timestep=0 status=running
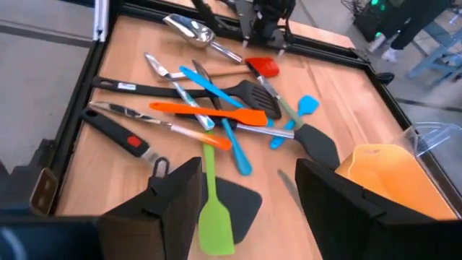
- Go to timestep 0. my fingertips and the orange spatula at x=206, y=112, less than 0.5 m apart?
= yes
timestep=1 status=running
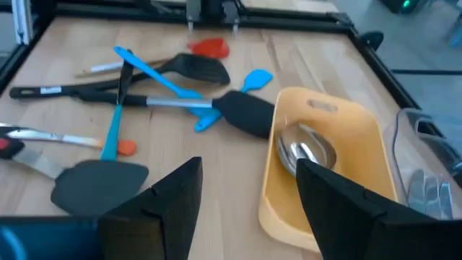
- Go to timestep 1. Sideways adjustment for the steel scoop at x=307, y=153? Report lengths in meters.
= right: 0.095
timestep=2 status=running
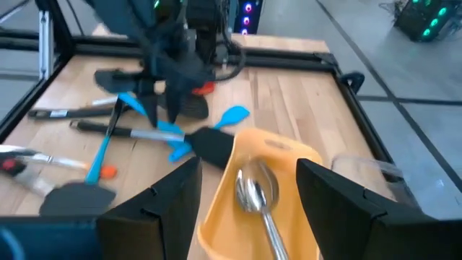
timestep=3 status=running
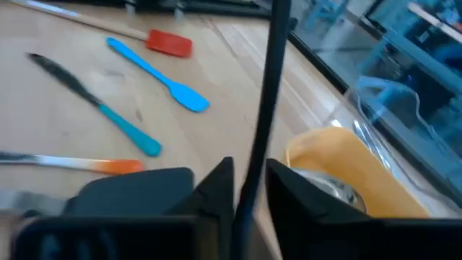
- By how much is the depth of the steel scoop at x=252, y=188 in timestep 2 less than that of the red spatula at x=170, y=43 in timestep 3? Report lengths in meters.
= 0.084
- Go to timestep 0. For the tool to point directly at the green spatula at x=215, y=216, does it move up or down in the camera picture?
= down
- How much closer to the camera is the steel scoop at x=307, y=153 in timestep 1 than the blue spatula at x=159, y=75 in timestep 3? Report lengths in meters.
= 0.059
